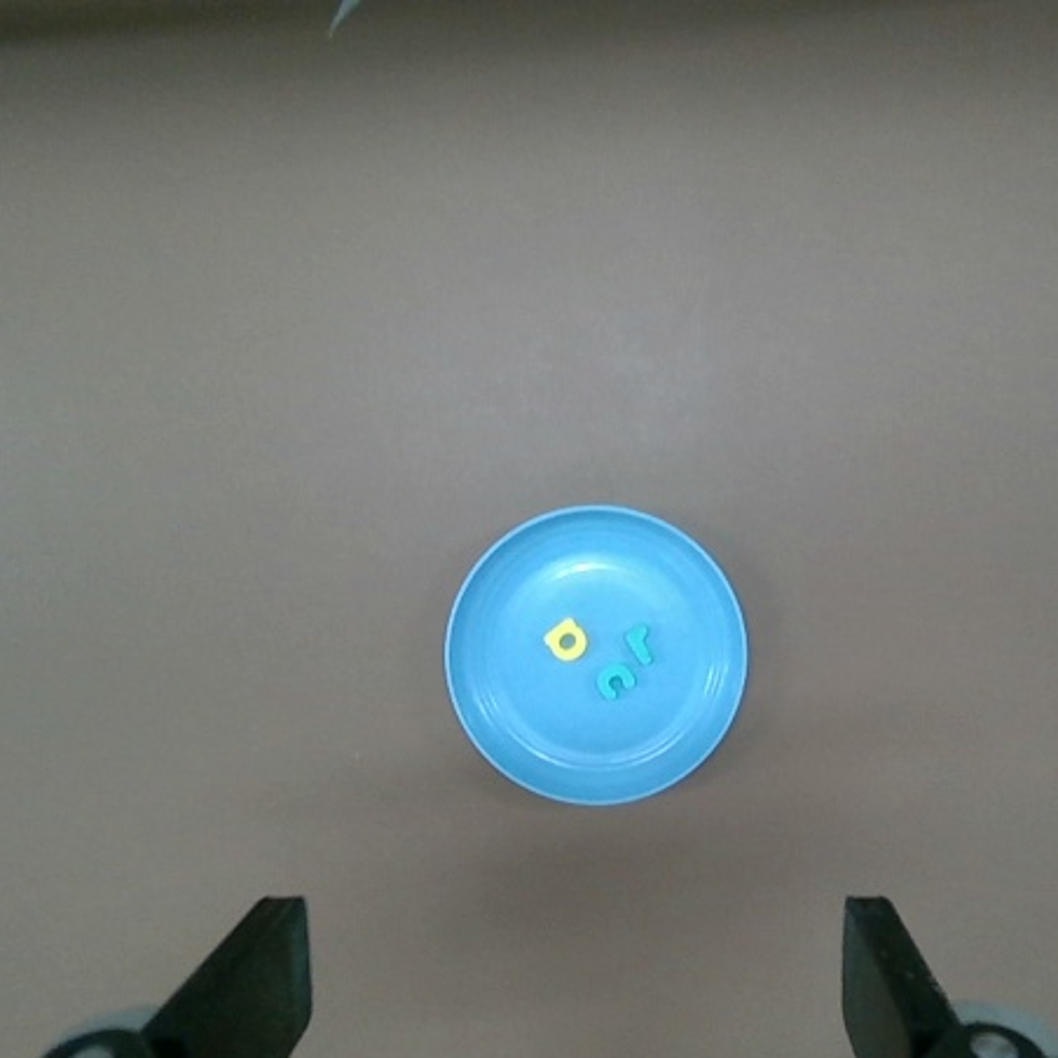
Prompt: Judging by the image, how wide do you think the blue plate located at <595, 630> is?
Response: Around 7.8 inches, I'd say.

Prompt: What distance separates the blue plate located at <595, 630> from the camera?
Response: 24.2 inches.

